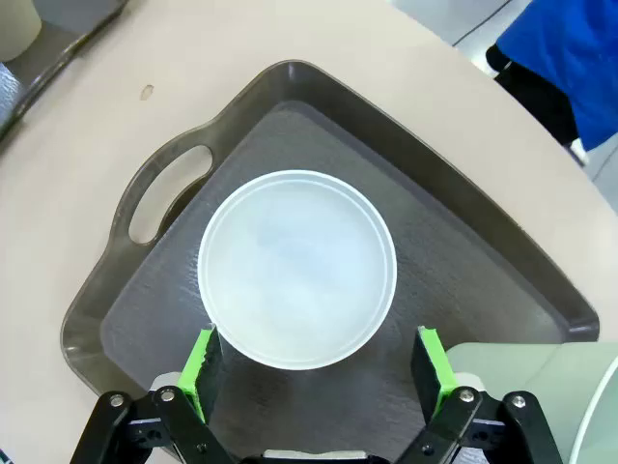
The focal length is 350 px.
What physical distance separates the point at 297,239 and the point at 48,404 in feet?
0.820

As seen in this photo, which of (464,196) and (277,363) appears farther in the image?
(464,196)

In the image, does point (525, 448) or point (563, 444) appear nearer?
point (525, 448)

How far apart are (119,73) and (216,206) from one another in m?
0.164

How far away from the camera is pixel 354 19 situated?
299mm

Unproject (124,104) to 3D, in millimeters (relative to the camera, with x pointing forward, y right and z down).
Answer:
(255, -162, -116)

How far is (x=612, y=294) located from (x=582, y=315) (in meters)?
0.090

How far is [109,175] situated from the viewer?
0.245 m

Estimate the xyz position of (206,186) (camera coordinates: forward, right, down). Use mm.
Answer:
(249, -79, -40)

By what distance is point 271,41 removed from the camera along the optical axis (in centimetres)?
28.2

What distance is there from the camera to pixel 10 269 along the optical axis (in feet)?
0.719

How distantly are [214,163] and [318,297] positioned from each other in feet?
0.404

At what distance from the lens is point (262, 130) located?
0.860ft

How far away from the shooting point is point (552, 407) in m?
0.111

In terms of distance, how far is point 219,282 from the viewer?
0.195 meters

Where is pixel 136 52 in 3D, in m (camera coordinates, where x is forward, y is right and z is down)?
(0.264, -0.163, -0.174)

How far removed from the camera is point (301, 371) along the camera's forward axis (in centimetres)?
23.5

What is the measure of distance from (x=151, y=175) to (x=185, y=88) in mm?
98

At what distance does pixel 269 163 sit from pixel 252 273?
0.276ft

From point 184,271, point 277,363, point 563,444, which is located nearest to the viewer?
point 563,444

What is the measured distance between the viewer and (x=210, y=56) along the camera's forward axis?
27.2 cm

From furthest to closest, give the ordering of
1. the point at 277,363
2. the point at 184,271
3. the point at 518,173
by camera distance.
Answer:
the point at 518,173
the point at 184,271
the point at 277,363
